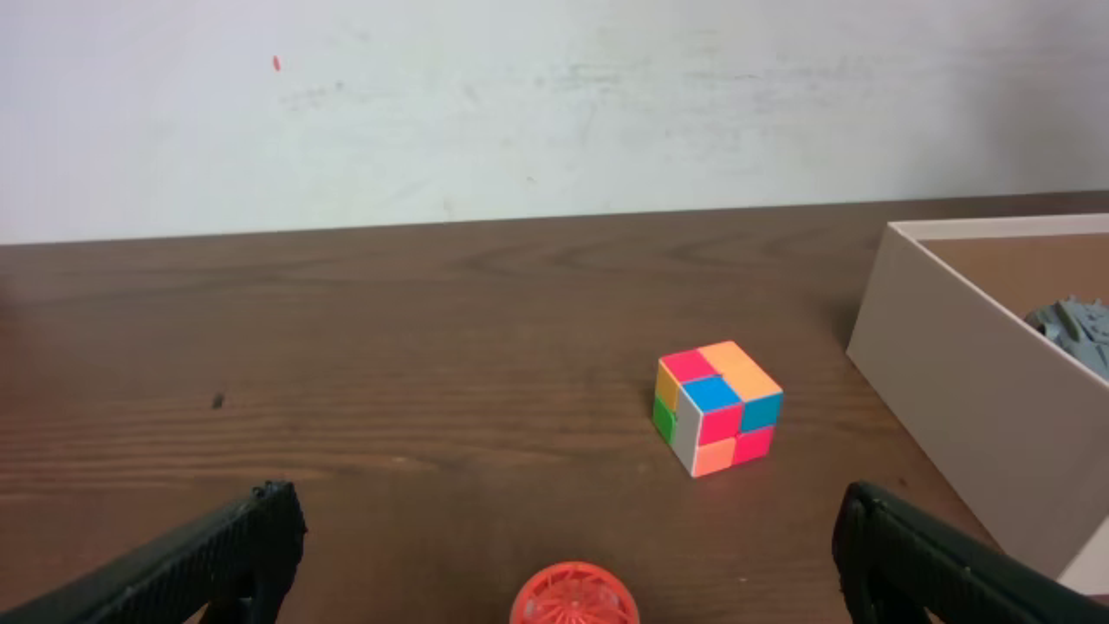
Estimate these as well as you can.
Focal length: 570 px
1. I'm about to grab the multicoloured cube located at (718, 397). How wide is it?
It measures about 7.3 cm.
2. Please tell me whether the grey toy located at (1071, 321) or the orange round toy located at (576, 595) is farther from the camera.
I'd go with the grey toy.
3. How far are the grey toy located at (1071, 321) and the orange round toy located at (576, 595) from each other?
Close to 30.8 cm.
